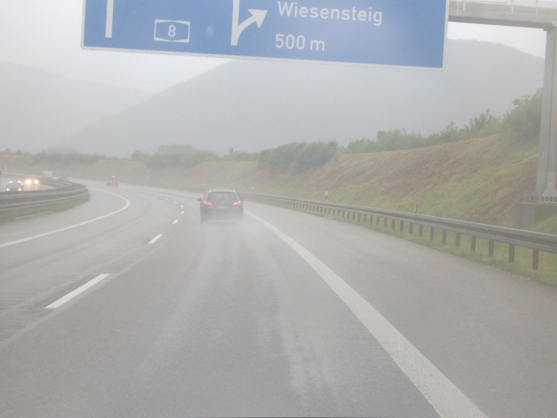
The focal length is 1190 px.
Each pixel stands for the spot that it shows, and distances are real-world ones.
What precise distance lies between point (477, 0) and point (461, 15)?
66 centimetres

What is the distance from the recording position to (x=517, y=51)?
3589 centimetres

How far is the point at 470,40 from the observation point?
36.1 meters

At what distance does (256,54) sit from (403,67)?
4.51 m

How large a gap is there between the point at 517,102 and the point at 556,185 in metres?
2.74

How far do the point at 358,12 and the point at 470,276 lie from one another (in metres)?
8.63

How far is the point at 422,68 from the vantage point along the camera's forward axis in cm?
3618

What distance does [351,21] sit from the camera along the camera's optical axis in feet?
118

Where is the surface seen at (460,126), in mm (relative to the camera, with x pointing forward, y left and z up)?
(36311, -5549, 2501)

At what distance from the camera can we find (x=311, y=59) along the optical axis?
3606 centimetres

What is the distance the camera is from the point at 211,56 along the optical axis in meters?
36.1

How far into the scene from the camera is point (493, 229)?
36229 millimetres

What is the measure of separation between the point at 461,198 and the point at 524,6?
6020mm

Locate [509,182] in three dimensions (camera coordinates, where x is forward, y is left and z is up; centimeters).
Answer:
(3615, -702, 81)

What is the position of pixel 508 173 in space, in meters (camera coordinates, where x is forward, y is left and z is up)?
(36.13, -6.98, 1.06)

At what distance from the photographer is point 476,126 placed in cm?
3621

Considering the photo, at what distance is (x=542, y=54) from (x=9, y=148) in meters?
16.2

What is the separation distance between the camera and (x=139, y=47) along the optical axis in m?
35.8
